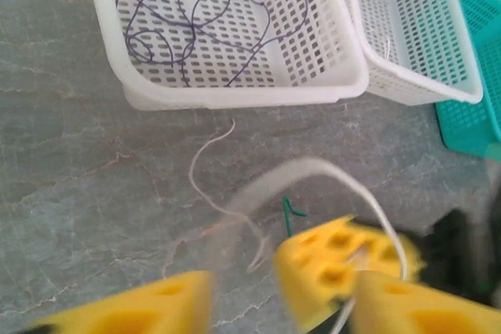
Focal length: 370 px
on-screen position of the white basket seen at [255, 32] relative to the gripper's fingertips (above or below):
above
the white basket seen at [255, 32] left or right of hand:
left
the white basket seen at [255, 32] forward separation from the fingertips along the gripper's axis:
40.9 centimeters
